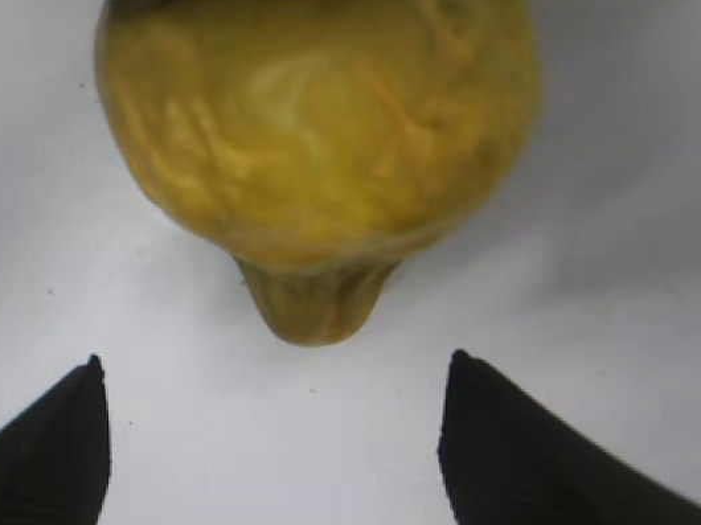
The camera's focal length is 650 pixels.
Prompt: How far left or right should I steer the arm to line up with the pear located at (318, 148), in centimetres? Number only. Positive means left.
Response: -0.6

